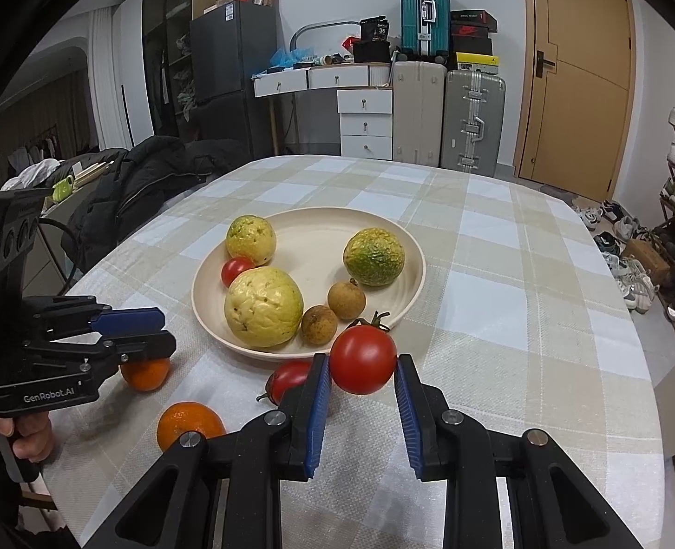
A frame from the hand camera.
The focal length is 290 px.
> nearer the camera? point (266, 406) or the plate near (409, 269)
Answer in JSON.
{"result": "point (266, 406)"}
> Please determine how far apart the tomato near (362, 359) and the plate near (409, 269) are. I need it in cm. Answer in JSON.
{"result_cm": 15.6}
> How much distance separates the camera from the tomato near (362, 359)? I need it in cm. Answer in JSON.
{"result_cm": 10.8}
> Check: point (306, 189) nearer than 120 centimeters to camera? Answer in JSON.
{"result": true}
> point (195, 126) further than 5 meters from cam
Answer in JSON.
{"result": false}
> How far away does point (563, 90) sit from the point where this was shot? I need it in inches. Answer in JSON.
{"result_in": 53.8}
